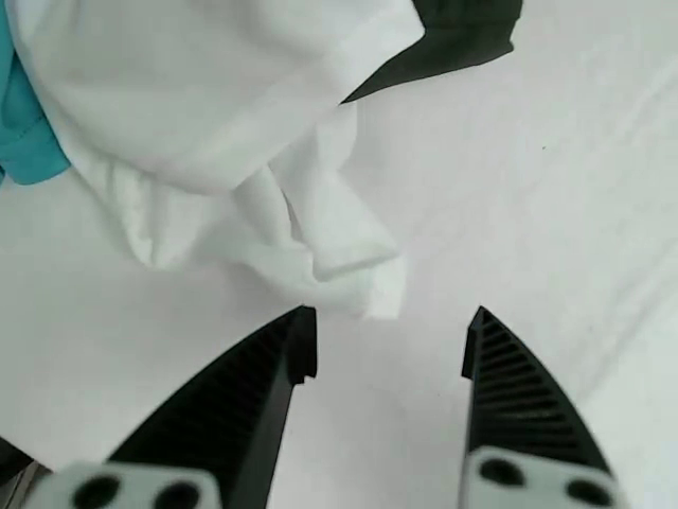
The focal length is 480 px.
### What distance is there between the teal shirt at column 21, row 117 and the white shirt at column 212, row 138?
Just about 71mm.

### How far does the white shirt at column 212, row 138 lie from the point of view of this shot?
Depth: 147mm.

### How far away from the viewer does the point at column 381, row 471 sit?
That's 195mm.

